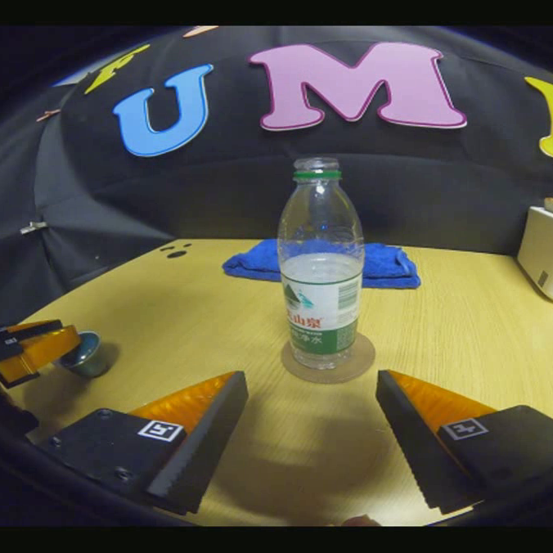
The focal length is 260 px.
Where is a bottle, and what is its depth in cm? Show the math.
Location: (320, 264)
Endpoints: (278, 263), (364, 263)
Span in pixels = 364 − 278 = 86 px
True span ≈ 6.4 cm
Distance = focal length × true span ÷ span in pixels = 260 × 6.4 ÷ 86 = 19.3 cm
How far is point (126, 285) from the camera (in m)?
0.48
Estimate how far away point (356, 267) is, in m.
0.19
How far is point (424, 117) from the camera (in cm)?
33.9
